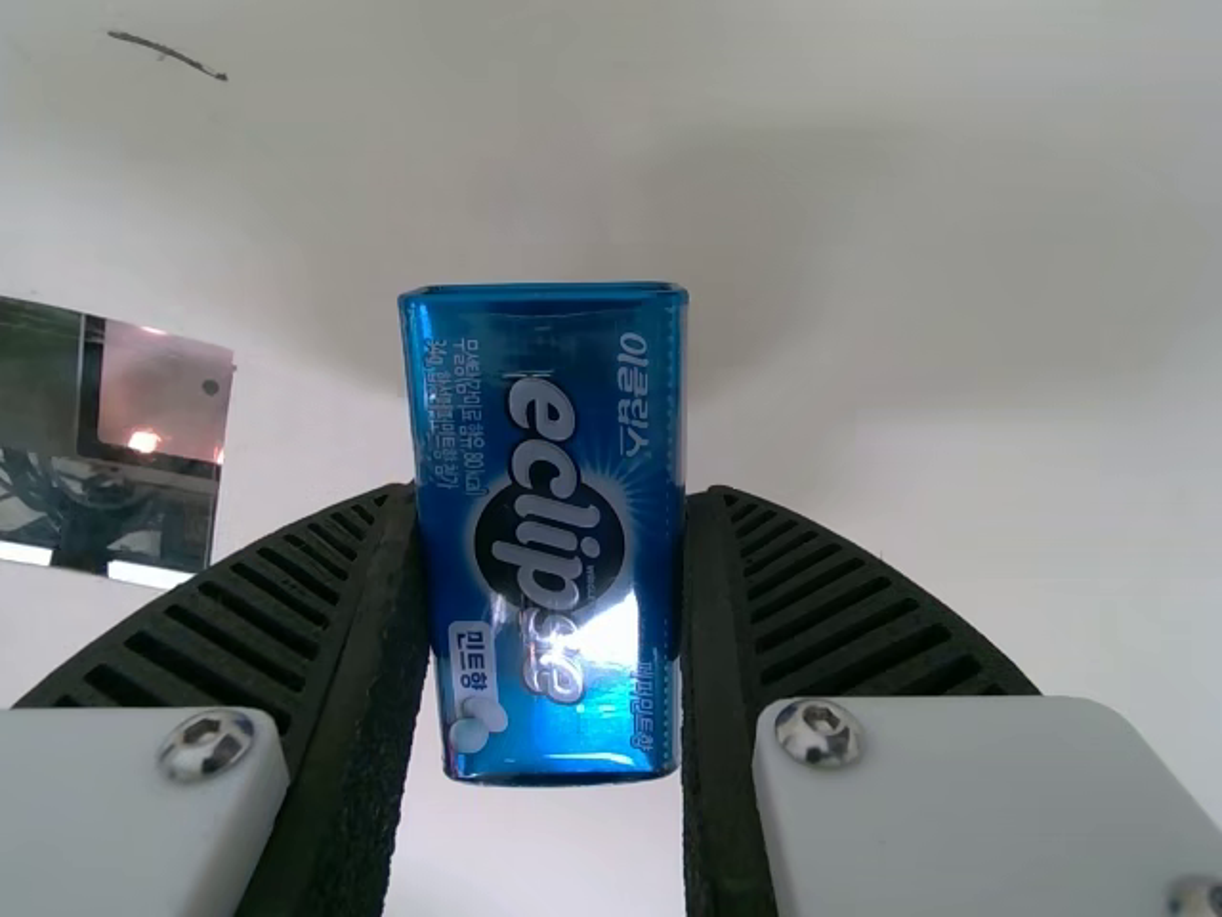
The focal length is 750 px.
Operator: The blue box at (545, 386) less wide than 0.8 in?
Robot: No.
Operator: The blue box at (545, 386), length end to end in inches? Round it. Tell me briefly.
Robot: 3 in.
